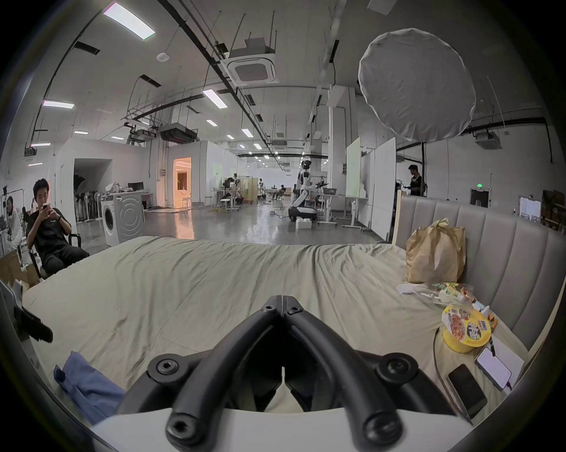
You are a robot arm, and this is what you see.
Input: Need to know the nearer one: the surface at (343, 147) or the surface at (148, 319).
Output: surface at (148, 319)
Input: Need to know the nearer one: the surface at (272, 226) or the surface at (356, 109).
Output: surface at (272, 226)
Input: Need to know the nearer one: the surface at (237, 217) or the surface at (281, 135).
Output: surface at (237, 217)
